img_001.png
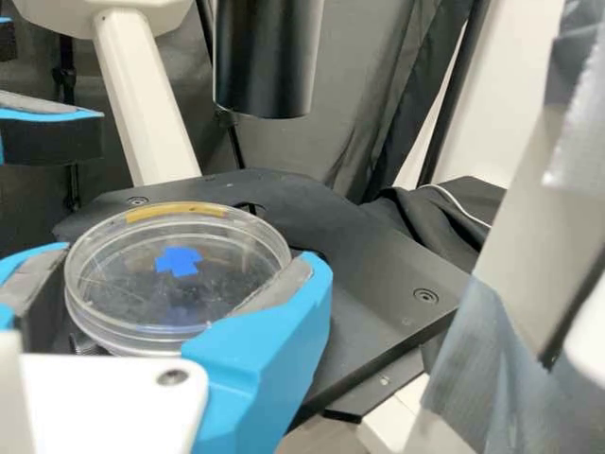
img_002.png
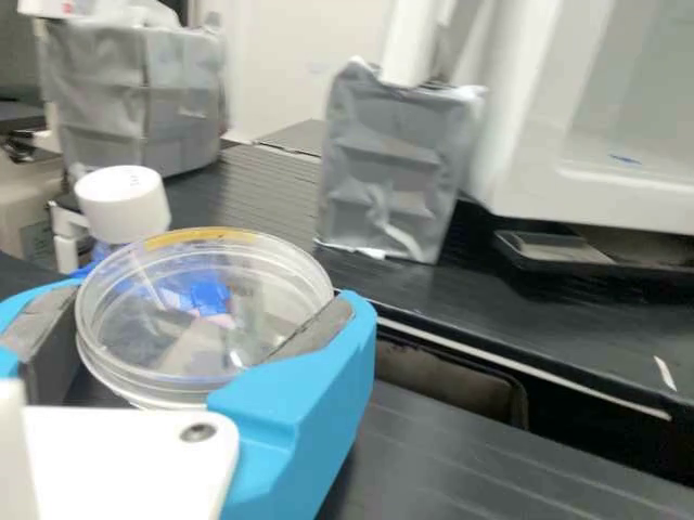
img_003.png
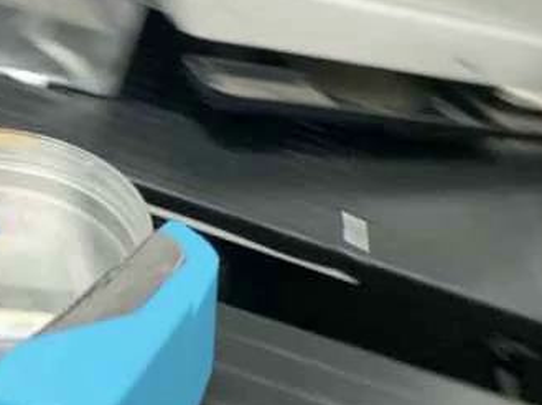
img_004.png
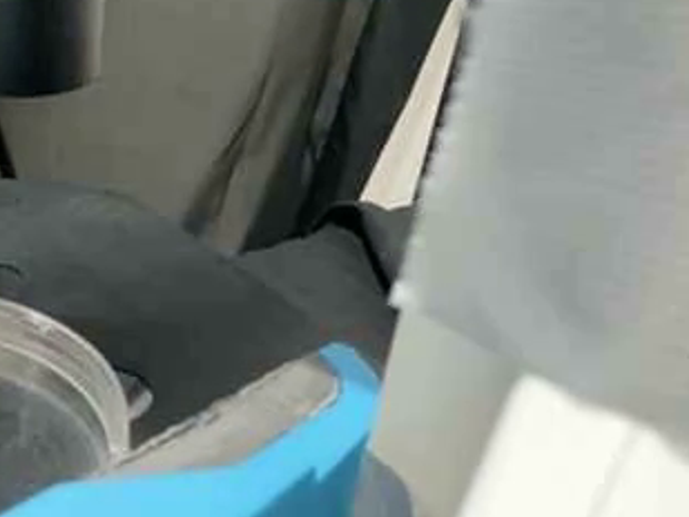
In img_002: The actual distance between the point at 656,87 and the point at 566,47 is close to 34.9 centimeters.
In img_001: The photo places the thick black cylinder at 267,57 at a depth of 17.0 centimeters.
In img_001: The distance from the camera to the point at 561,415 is 8.7 centimeters.
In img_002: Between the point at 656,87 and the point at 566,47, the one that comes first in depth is the point at 566,47.
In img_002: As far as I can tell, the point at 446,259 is 35.2 centimeters from the camera.
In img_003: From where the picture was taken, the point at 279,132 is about 40.8 centimeters away.
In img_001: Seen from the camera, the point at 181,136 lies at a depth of 32.3 centimeters.
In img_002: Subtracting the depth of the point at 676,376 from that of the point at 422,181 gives 5.3 centimeters.
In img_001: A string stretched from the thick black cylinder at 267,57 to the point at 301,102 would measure 2.6 centimeters.
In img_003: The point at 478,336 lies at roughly 34.5 centimeters from the camera.
